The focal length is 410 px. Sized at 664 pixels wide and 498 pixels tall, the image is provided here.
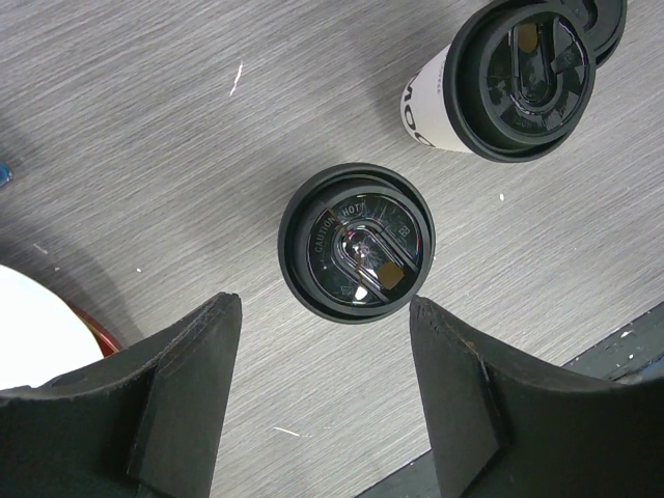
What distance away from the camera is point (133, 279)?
30.7cm

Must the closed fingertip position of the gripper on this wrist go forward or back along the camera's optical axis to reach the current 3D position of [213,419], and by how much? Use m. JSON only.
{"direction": "back", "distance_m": 0.035}

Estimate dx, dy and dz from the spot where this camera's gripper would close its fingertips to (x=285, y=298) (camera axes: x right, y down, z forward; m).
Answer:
(-0.035, 0.020, 0.185)

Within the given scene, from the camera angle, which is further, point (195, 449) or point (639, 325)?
point (639, 325)

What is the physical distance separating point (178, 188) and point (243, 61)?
4.07 inches

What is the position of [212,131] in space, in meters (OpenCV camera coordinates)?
(-0.089, -0.088, 0.298)

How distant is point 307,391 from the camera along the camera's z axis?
0.355 metres

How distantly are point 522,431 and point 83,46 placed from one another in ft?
1.087

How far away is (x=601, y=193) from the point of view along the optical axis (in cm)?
37.8

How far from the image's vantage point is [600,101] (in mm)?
358

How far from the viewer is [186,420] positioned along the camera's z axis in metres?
0.093

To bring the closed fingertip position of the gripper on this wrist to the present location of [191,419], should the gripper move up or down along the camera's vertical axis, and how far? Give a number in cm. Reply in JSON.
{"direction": "down", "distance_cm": 2.2}

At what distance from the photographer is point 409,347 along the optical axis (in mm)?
367

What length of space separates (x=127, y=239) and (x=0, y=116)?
111 mm

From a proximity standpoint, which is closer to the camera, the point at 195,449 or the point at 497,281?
the point at 195,449

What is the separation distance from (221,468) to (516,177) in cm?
36.2

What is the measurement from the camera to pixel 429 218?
0.227 metres

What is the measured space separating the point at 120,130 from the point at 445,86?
22.1cm

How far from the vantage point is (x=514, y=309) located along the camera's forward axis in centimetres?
38.3

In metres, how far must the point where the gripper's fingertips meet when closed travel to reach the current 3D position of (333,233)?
0.063

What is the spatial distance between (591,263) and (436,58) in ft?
0.874

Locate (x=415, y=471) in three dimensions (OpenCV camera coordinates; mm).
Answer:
(80, 215, 394)

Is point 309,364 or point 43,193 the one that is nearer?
point 43,193

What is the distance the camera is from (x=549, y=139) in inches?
8.68

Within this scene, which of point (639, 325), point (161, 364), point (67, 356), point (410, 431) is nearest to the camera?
point (161, 364)

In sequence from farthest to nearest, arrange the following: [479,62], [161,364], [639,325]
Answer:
[639,325] > [479,62] > [161,364]

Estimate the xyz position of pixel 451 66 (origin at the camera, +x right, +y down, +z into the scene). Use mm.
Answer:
(63, -98, 215)
